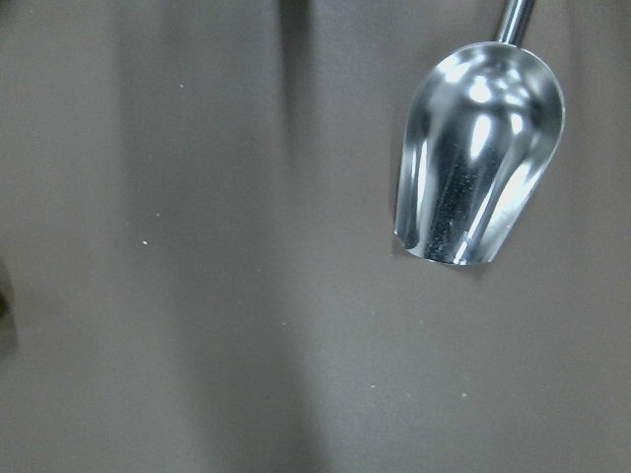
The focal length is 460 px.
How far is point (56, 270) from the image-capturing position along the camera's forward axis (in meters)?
0.342

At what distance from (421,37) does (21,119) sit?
298 millimetres

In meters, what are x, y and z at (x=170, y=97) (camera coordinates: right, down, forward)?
(-0.106, -0.100, 0.331)

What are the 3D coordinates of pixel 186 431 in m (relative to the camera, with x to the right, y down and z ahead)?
(-0.098, 0.148, 0.344)

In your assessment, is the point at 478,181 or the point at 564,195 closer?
the point at 478,181

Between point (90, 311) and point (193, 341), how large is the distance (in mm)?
81

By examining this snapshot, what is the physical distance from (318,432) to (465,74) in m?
0.272

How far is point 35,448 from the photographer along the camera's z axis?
349mm

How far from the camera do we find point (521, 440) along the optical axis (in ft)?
1.103

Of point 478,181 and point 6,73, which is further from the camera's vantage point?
point 6,73

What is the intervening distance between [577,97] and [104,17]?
0.343 meters

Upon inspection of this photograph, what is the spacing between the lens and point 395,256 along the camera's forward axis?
331 mm

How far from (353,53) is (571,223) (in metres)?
0.197

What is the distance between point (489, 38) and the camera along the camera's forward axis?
1.050 ft

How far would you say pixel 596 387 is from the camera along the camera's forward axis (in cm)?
33.2

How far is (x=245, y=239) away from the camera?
33.5 centimetres

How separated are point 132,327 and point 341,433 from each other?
17.5cm

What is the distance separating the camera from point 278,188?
0.332m

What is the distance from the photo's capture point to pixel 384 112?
12.81 inches

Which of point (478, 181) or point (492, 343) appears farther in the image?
point (492, 343)

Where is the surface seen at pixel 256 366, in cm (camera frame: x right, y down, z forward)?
(-4.5, 9.8, 34.0)
